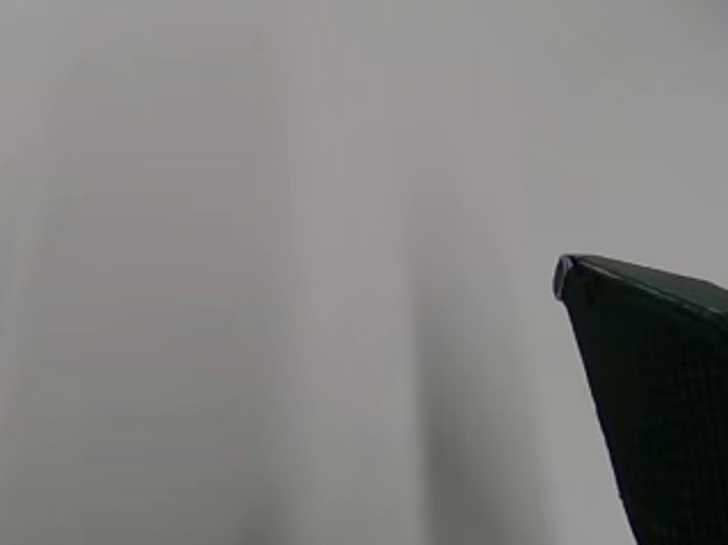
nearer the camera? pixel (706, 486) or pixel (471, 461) pixel (706, 486)
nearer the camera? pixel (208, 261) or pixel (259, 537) pixel (259, 537)
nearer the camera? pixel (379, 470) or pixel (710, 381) pixel (710, 381)
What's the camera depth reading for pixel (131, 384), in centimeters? 14.7
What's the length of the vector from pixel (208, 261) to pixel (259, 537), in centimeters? 4.9
